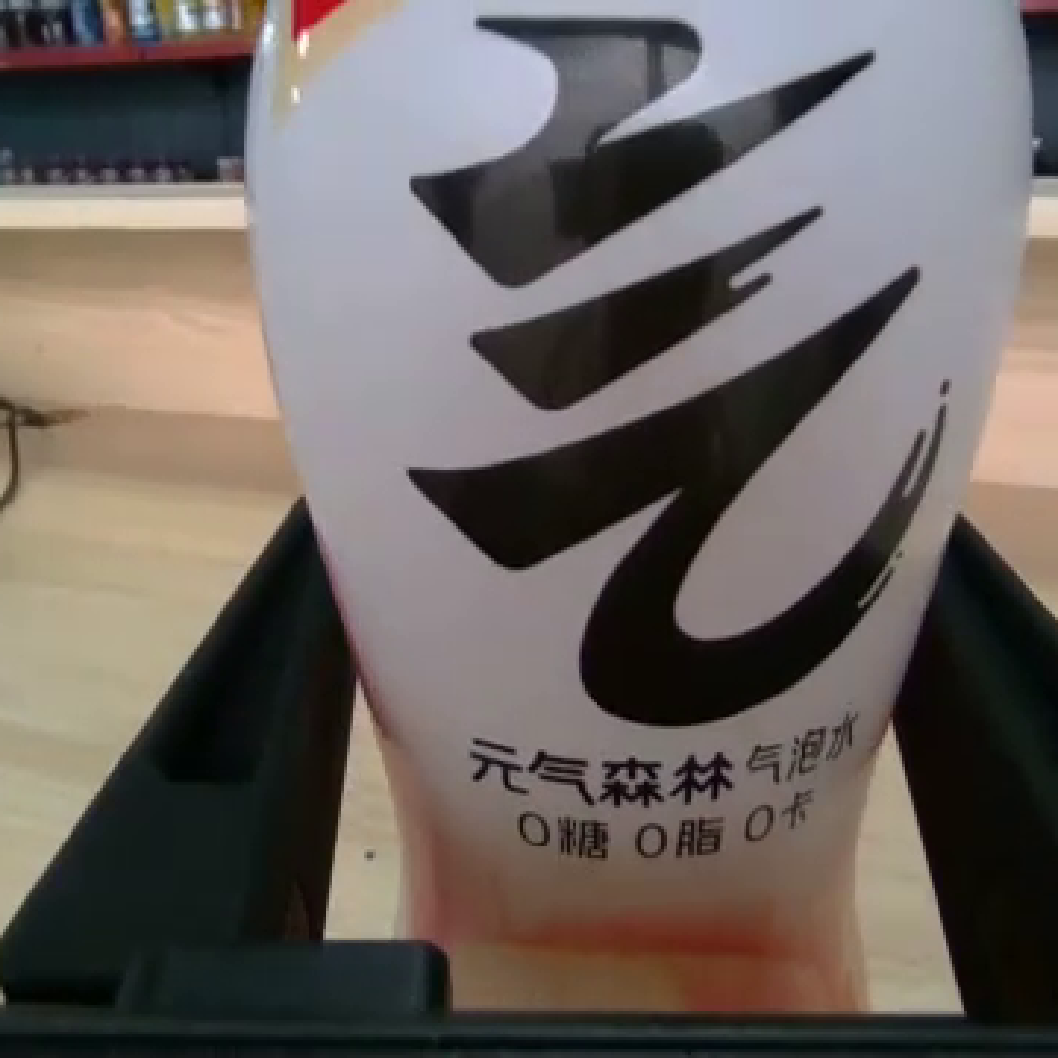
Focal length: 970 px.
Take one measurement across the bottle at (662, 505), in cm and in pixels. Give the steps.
Real span: about 5.7 cm
Opposite edges: (310, 505), (959, 505)
Apparent span = 959 - 310 = 649 px
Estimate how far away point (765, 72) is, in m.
0.061
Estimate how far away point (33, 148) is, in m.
2.094
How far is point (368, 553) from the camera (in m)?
0.084
